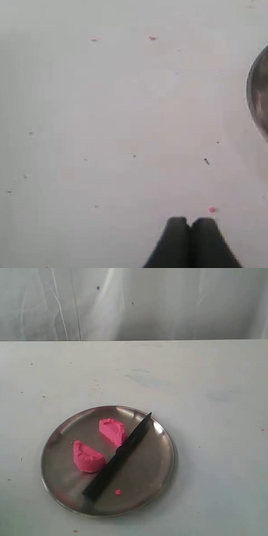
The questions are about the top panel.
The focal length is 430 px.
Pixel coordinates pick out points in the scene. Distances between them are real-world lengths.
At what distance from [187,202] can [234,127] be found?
0.273 feet

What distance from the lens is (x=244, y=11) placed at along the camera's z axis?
477 mm

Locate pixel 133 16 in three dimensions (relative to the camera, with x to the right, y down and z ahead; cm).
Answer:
(0.0, -13.4, 49.8)

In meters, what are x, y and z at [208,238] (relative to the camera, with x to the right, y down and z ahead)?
(0.018, 0.025, 0.102)

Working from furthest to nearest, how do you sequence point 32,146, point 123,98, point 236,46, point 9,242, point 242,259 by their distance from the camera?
point 236,46 → point 123,98 → point 32,146 → point 9,242 → point 242,259

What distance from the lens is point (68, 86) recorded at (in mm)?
401

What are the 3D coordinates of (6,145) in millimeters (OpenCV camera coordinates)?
(-97, 8, 349)

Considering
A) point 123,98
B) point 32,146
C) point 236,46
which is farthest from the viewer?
point 236,46

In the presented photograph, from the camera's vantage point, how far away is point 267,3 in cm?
48.9

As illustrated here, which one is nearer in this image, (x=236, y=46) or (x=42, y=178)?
(x=42, y=178)

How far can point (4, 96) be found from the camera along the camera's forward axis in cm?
40.1

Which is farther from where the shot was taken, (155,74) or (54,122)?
(155,74)

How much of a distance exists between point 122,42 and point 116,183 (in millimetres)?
195

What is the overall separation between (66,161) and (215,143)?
11.2cm

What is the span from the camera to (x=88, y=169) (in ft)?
1.048

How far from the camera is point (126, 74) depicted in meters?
0.407

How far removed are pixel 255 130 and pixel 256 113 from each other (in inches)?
0.53

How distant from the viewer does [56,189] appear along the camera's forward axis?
30.8 cm

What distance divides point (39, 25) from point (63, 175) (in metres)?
0.245

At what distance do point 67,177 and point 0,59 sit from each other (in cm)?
19.0

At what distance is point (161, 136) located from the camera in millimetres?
337

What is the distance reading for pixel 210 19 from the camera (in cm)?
47.1

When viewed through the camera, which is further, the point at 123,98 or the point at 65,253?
the point at 123,98
